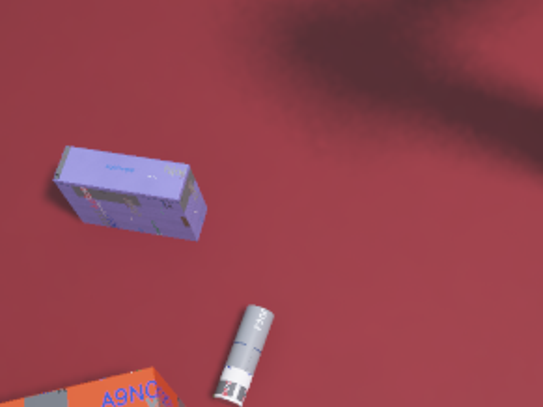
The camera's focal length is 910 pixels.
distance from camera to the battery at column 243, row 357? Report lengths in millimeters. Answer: 637 mm
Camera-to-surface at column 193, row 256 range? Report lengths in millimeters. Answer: 700 mm
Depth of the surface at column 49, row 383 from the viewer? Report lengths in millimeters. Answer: 668 mm
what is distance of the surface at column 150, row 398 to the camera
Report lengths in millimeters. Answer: 551 mm
